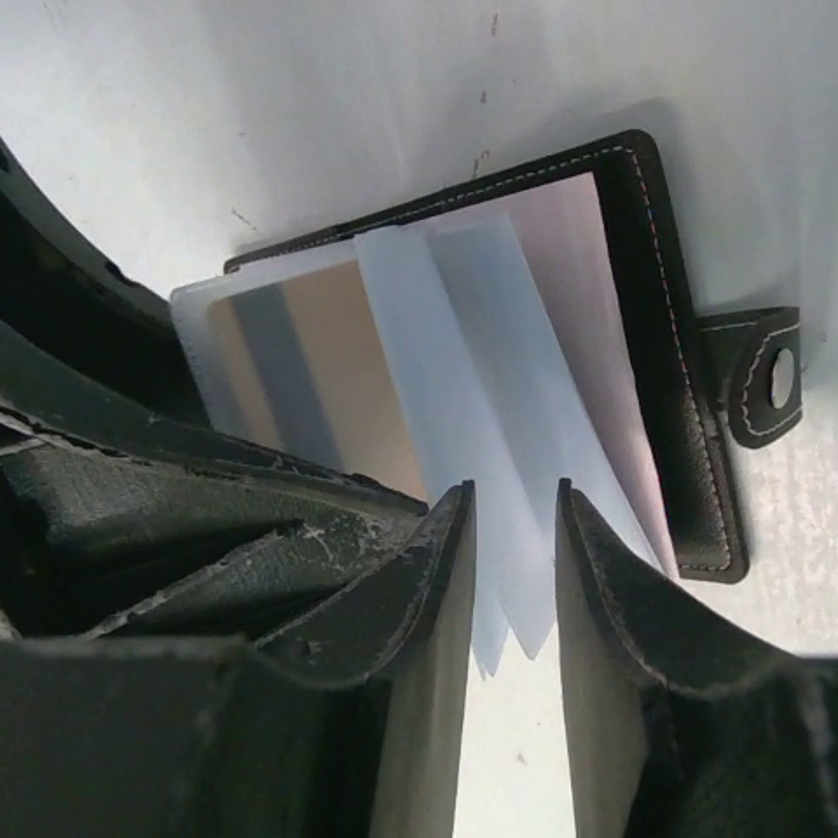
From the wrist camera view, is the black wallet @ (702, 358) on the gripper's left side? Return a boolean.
false
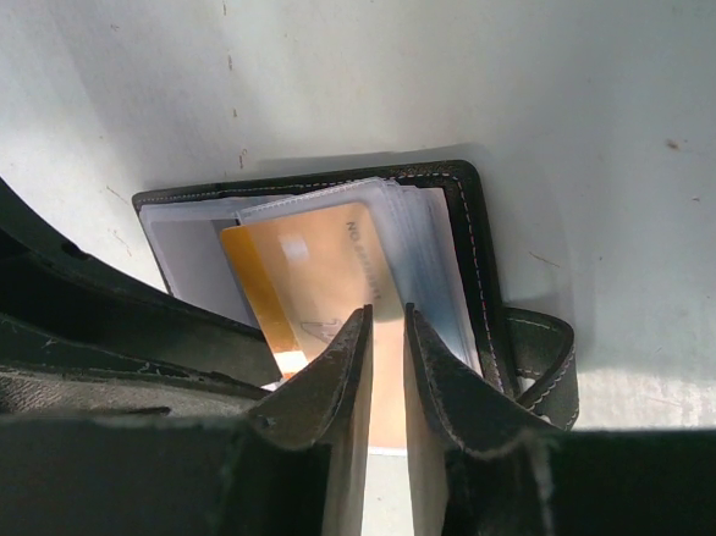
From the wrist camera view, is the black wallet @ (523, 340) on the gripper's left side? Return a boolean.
false
